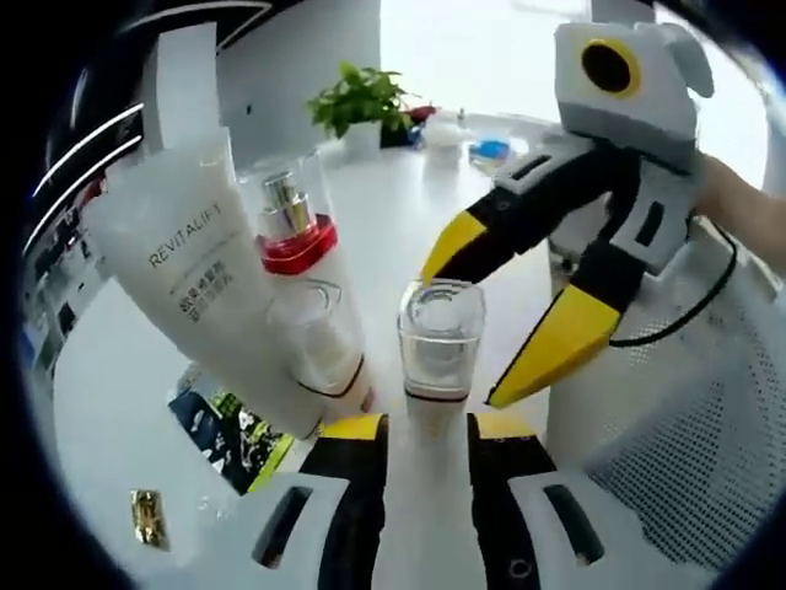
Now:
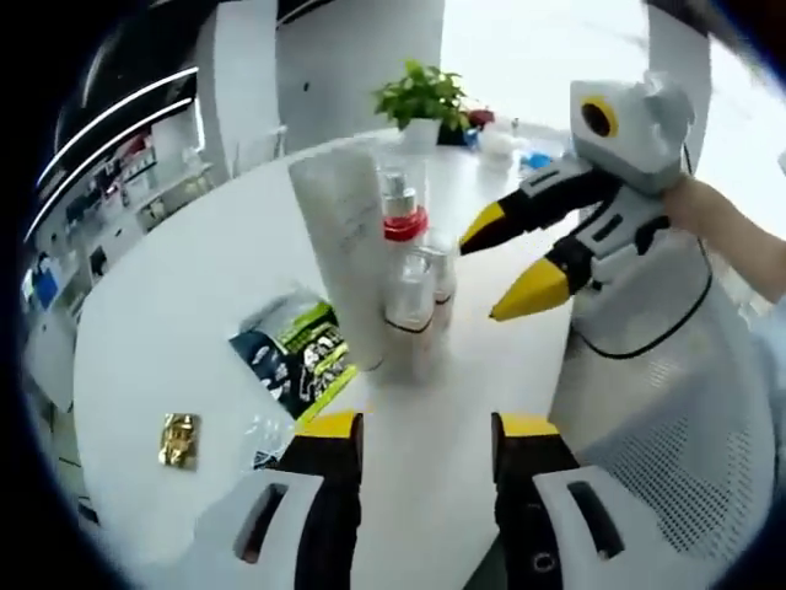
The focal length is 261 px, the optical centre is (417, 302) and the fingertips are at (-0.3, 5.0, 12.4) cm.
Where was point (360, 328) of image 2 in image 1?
[266, 401]
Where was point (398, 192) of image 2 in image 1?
[282, 201]
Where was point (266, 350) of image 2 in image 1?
[201, 414]
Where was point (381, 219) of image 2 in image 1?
[256, 247]
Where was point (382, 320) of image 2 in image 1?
[294, 382]
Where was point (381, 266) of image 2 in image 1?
[266, 317]
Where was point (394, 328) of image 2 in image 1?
[312, 393]
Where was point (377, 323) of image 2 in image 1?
[290, 387]
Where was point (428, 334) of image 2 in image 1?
[357, 394]
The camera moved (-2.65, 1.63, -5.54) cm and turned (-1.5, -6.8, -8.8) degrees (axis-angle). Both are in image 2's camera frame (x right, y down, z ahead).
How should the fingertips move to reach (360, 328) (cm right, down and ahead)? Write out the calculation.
Same point in image 1: (266, 401)
Lens distortion: too large to triangulate
Depth by eye ~ 16.4 cm
Right of the camera = (x - centre x) * depth / focal length = (360 - 417) * 16.4 / 261 = -3.6 cm
Down from the camera = (y - centre y) * depth / focal length = (328 - 302) * 16.4 / 261 = 1.6 cm
From the fingertips = (right, down, depth) - fingertips = (-3.6, 1.6, 16.4) - (-0.3, 5.0, 12.4) = (-3.3, -3.4, 4.0) cm
Between the fingers? no
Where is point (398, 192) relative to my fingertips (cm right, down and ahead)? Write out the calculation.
Same point in image 1: (282, 201)
Lens distortion: too large to triangulate
Depth by eye ~ 15.3 cm
Right of the camera ~ -1.2 cm
Down from the camera ~ -6.9 cm
From the fingertips = (right, down, depth) - fingertips = (-1.2, -6.9, 15.3) - (-0.3, 5.0, 12.4) = (-0.9, -11.9, 2.9) cm
Between the fingers? no
